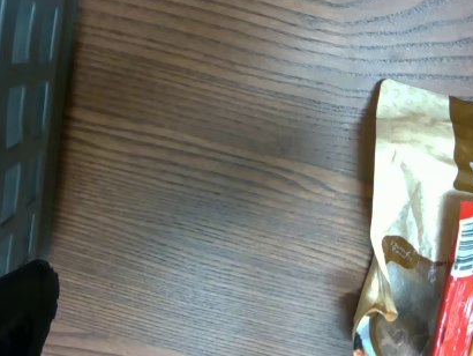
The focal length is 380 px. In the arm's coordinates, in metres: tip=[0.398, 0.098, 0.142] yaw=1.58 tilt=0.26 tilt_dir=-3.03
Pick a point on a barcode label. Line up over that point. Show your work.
Barcode label: at (468, 235)
Going straight down, the gripper lands at: (263, 156)
Error right in the image ≈ 0.111 m
Error up in the image ≈ -0.031 m
Image right, in the arm's axes = (cos(yaw), sin(yaw)) = (cos(1.58), sin(1.58)) = (-0.009, 1.000)
Image up, in the arm's axes = (-sin(yaw), cos(yaw)) = (-1.000, -0.009)
Move = error right * image right + error up * image up = 0.111 * (-0.009, 1.000) + (-0.031) * (-1.000, -0.009) = (0.030, 0.111) m
Goal = tip + move = (0.398, 0.098) + (0.030, 0.111) = (0.428, 0.209) m
Length of the move = sqrt(0.030^2 + 0.111^2) = 0.115 m
Already lined up (within 0.02 m)? 0.115 >= 0.02, so no
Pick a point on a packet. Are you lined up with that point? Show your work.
Packet: at (463, 149)
Going straight down, the gripper lands at: (263, 156)
Error right in the image ≈ 0.111 m
Error up in the image ≈ 0.012 m
Image right, in the arm's axes = (cos(yaw), sin(yaw)) = (cos(1.58), sin(1.58)) = (-0.009, 1.000)
Image up, in the arm's axes = (-sin(yaw), cos(yaw)) = (-1.000, -0.009)
Move = error right * image right + error up * image up = 0.111 * (-0.009, 1.000) + 0.012 * (-1.000, -0.009) = (-0.013, 0.111) m
Goal = tip + move = (0.398, 0.098) + (-0.013, 0.111) = (0.385, 0.209) m
Length of the move = sqrt((-0.013)^2 + 0.111^2) = 0.112 m
Lined up (within 0.02 m)? 0.112 >= 0.02, so no
